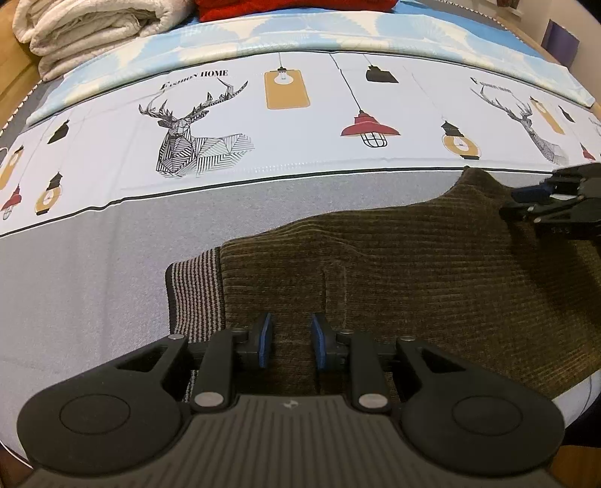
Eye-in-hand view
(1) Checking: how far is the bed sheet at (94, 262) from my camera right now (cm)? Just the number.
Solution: 25.1
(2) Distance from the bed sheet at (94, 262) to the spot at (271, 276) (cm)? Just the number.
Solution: 21.0
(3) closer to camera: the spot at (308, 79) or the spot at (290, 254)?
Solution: spot at (290, 254)
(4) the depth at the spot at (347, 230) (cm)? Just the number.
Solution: 22.9
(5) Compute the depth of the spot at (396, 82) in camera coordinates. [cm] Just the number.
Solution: 38.5
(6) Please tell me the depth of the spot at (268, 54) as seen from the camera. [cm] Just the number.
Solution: 42.5
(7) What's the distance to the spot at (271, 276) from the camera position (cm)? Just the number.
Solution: 19.4
